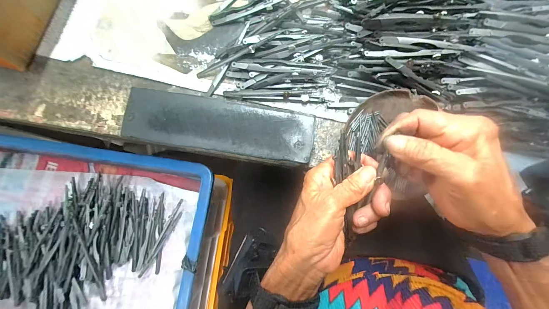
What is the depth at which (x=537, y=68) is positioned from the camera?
0.792ft

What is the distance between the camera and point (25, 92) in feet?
0.929

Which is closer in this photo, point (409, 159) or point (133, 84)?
point (409, 159)

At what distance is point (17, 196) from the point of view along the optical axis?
14.30 inches

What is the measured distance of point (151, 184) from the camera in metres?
0.370

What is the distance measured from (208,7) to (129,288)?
1.334ft

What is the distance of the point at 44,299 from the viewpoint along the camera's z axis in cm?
32.3

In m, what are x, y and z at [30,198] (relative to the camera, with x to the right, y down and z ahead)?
(-0.367, 0.067, 0.356)

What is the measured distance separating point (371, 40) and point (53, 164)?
48.7cm

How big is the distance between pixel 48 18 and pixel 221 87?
233 millimetres

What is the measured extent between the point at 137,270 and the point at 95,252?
2.43 inches

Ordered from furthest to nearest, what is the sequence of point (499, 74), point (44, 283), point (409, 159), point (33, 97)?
point (44, 283) > point (33, 97) > point (499, 74) > point (409, 159)

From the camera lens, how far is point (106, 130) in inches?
10.82

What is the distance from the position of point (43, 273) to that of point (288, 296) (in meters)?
0.346

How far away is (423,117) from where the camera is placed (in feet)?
0.597

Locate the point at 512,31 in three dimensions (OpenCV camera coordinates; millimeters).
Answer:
(243, -126, 241)

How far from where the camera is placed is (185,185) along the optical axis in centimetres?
36.5

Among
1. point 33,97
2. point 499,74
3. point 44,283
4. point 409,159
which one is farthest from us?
point 44,283

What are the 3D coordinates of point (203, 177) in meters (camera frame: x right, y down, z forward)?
(-0.093, 0.029, 0.307)

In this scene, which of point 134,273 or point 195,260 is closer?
point 195,260

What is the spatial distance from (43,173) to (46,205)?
0.187 feet

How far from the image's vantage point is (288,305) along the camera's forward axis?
0.631 feet

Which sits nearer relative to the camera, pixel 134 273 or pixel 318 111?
pixel 318 111
